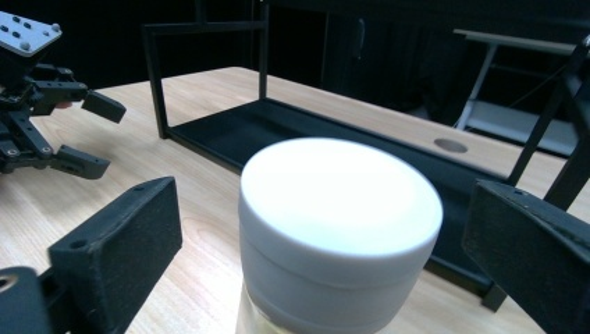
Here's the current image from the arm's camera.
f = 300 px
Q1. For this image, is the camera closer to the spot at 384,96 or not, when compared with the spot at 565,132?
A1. no

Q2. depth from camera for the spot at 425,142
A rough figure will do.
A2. 434 millimeters

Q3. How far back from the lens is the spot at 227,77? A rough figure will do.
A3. 618 millimeters

